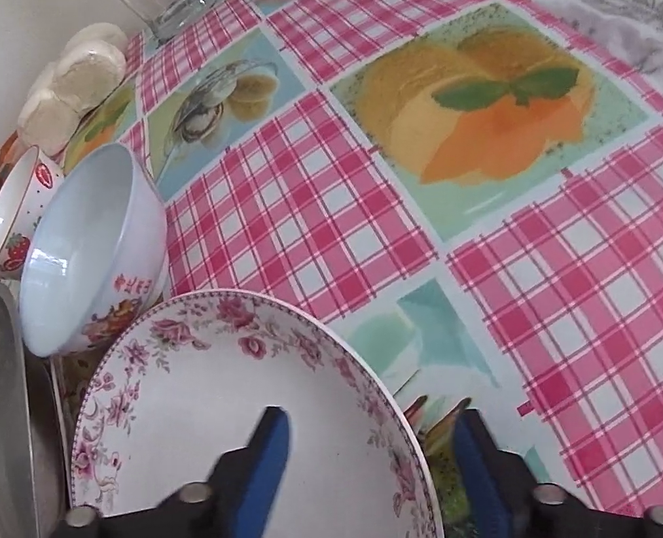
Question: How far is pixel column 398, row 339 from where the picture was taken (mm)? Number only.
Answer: 140

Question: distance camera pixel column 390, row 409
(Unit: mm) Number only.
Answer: 103

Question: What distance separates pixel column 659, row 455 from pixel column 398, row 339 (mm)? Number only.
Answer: 103

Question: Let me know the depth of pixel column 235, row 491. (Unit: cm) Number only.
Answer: 7.6

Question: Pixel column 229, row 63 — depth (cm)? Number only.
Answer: 26.3

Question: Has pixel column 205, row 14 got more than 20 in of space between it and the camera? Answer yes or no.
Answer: no

